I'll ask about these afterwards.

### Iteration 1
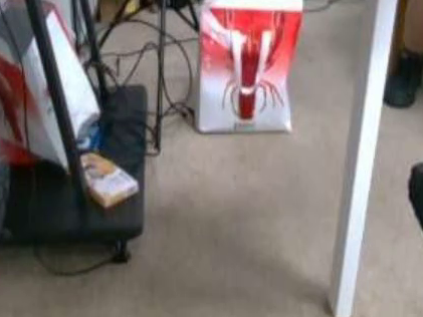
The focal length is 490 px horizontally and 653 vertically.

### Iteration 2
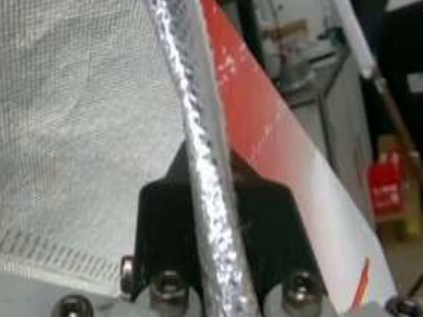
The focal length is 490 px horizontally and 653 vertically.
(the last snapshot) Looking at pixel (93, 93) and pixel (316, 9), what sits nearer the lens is pixel (93, 93).
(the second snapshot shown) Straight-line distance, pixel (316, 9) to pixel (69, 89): 2.5 m.
